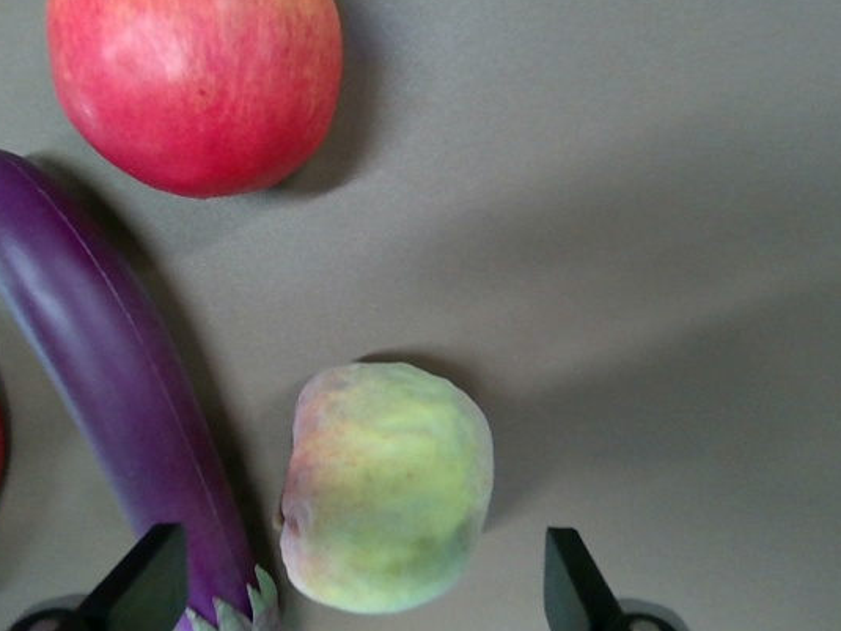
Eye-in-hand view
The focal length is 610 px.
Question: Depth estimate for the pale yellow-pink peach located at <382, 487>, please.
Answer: 6.6 inches.

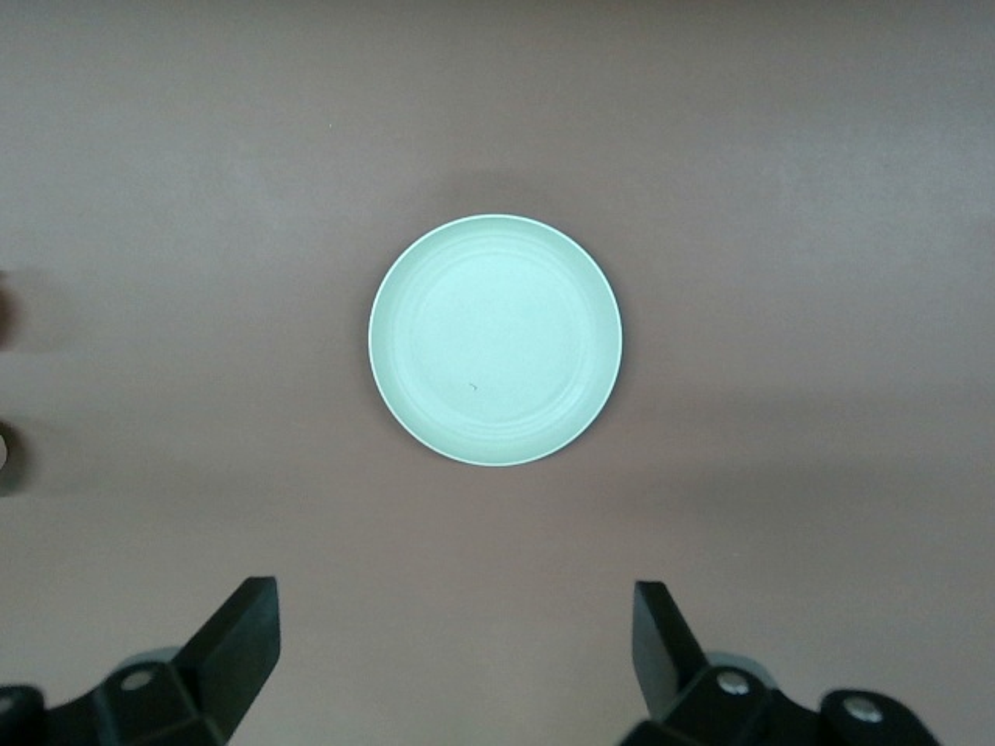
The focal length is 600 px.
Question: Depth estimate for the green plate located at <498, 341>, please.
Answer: 21.8 inches.

